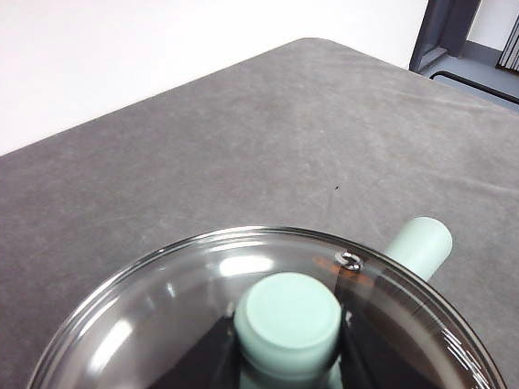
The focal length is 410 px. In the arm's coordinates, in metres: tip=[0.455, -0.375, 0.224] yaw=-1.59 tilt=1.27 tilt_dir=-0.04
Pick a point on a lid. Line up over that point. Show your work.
Lid: at (149, 313)
Where the gripper would land: (293, 320)
Offset right in the picture: about -0.055 m
Offset up in the picture: about 0.031 m
Picture right, in the arm's axes = (cos(yaw), sin(yaw)) = (cos(-1.59), sin(-1.59)) = (-0.019, -1.000)
Picture up, in the arm's axes = (-sin(yaw), cos(yaw)) = (1.000, -0.019)
Move = offset right * picture right + offset up * picture up = -0.055 * (-0.019, -1.000) + 0.031 * (1.000, -0.019) = (0.032, 0.054) m
Target = tip + move = (0.455, -0.375) + (0.032, 0.054) = (0.487, -0.321) m
Distance to move = sqrt(0.032^2 + 0.054^2) = 0.063 m
Already lined up (within 0.02 m)? 0.063 >= 0.02, so no
